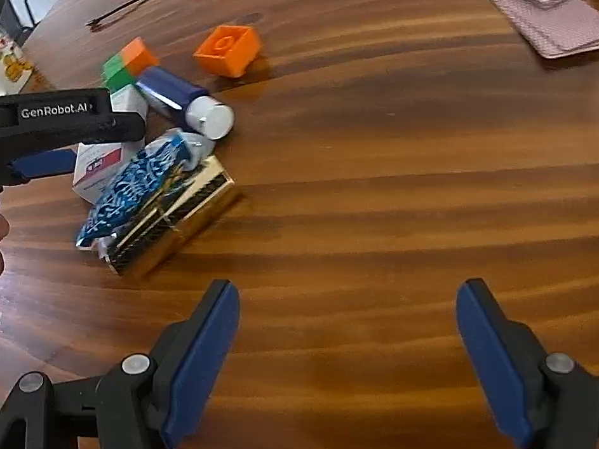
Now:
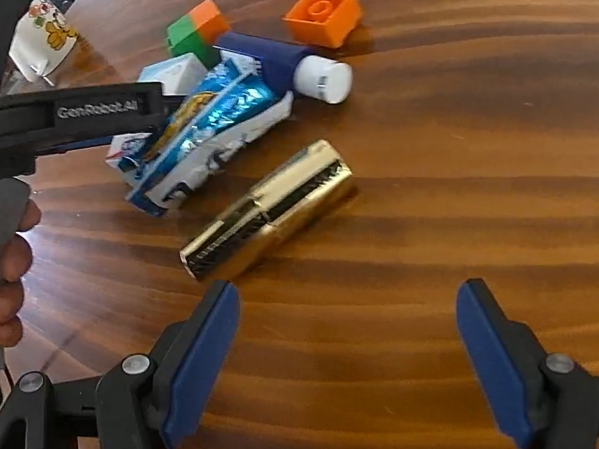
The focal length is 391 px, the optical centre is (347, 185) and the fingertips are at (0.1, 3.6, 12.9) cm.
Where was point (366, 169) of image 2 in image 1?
[250, 179]
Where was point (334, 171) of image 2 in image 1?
[219, 182]
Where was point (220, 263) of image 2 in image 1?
[135, 261]
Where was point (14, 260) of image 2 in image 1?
out of view
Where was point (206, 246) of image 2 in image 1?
[124, 247]
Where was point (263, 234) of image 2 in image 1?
[167, 234]
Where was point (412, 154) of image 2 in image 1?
[287, 164]
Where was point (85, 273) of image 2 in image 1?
[47, 281]
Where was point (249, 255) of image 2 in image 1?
[158, 253]
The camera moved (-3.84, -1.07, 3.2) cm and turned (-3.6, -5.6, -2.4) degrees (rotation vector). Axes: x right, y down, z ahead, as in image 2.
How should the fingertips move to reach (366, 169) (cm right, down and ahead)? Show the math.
In image 1: (250, 179)
Lens distortion: small
Without the rotation = (250, 179) rotated by (3.6, 5.6, 2.4) degrees = (290, 152)
Disparity in x = 290 - 366 = -76 px
Pixels from centre = 290 - 347 = -57 px
Depth = (focal length · move right - pixels from centre · move ahead) / disparity = (391 · (-3.84) - (-57) · 3.2) / (-76) = (-1501.44 - (-182.4)) / (-76) = -1319.04 / (-76) = 17.4 cm
Right of the camera = (x - centre x) · depth / focal length = (366 - 347) · 17.4 / 391 = 0.8 cm
Down from the camera = (y - centre y) · depth / focal length = (169 - 185) · 17.4 / 391 = -0.7 cm
Offset = (right, down, depth) - fingertips = (0.8, -0.7, 17.4) - (0.1, 3.6, 12.9) = (0.7, -4.3, 4.5) cm
Would the fingertips close on that exact spot? no
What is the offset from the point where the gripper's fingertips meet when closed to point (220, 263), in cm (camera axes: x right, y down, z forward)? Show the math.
In image 1: (135, 261)
Lens distortion: too large to triangulate
Depth ≈ 15.4 cm
Right of the camera ≈ -5.3 cm
Down from the camera ≈ 3.2 cm
Offset = (right, down, depth) - fingertips = (-5.3, 3.2, 15.4) - (0.1, 3.6, 12.9) = (-5.4, -0.4, 2.5) cm
Would the fingertips close on that exact spot? no
